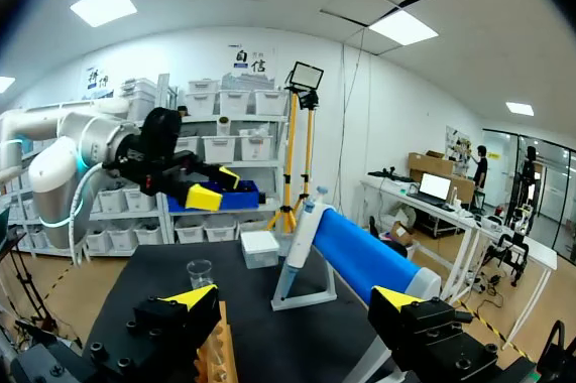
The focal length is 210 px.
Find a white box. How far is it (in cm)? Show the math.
Pixel: (258, 247)
Edges: (242, 251), (279, 246)
Size in pixels = √((279 - 242)² + (251 - 246)²) = 37 px
Actual size ≈ 11.3 cm
Distance from the camera = focal length · actual size / size in pixels = 210 · 11.3 / 37 = 64.1 cm
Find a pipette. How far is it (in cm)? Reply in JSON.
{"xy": [298, 251], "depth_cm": 36.2}
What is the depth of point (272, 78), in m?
2.06
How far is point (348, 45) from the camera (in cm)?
214.3
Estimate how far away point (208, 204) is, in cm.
23.5
